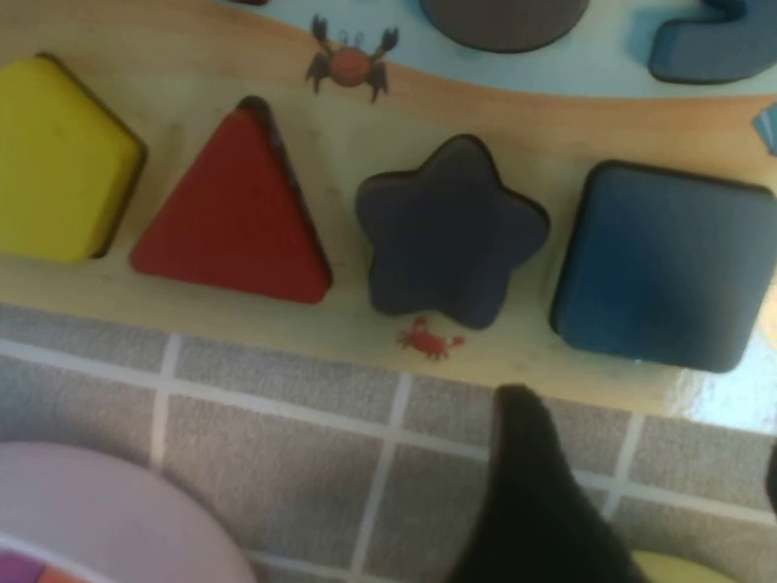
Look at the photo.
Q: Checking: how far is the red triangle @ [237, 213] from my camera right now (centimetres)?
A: The depth of the red triangle @ [237, 213] is 13.1 centimetres.
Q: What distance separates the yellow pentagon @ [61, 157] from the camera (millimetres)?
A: The range from the camera to the yellow pentagon @ [61, 157] is 130 millimetres.
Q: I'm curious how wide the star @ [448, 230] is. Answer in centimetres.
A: The real width of the star @ [448, 230] is roughly 3.2 centimetres.
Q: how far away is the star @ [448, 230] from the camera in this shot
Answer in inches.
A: From the viewpoint of this photo, the star @ [448, 230] is 5.1 inches away.
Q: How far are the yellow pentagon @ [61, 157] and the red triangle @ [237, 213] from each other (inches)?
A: distance from the yellow pentagon @ [61, 157] to the red triangle @ [237, 213] is roughly 1.3 inches
